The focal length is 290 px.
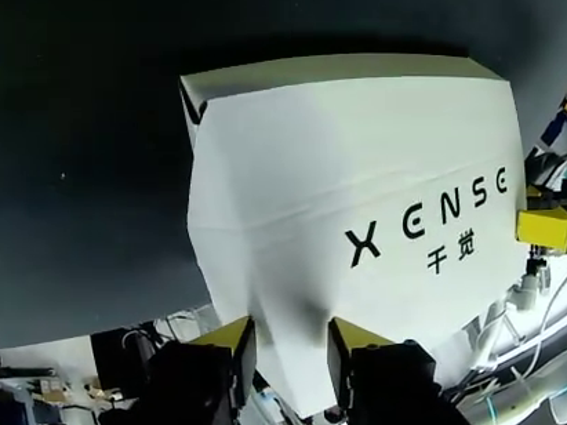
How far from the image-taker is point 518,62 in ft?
0.657

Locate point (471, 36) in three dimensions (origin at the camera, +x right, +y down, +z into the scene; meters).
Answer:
(0.137, -0.131, 0.152)

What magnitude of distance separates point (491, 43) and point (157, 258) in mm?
312

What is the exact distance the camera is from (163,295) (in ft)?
0.736

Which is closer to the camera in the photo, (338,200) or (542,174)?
(338,200)

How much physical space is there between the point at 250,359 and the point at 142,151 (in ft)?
0.339

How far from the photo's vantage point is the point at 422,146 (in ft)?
0.390

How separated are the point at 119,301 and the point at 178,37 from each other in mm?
198

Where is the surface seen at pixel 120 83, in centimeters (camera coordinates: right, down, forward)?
(-6.6, -5.2, 9.6)

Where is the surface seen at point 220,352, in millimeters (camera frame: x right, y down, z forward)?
(-19, 41, 78)

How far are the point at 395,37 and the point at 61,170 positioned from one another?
187 millimetres

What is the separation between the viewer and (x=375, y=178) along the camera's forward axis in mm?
108

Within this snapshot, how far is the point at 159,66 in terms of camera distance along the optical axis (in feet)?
0.327

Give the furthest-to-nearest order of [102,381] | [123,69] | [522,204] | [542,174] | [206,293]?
[102,381]
[542,174]
[206,293]
[522,204]
[123,69]

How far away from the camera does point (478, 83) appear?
0.128 m

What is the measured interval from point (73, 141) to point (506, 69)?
1.140ft

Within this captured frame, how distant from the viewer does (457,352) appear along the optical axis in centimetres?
406.9

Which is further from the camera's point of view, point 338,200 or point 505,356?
point 505,356

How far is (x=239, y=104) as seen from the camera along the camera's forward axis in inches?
3.32

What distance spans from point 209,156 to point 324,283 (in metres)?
0.061

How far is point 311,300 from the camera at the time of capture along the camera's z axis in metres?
0.105

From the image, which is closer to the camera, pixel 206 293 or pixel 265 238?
pixel 265 238

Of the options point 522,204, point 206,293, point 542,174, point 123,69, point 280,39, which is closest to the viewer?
point 123,69
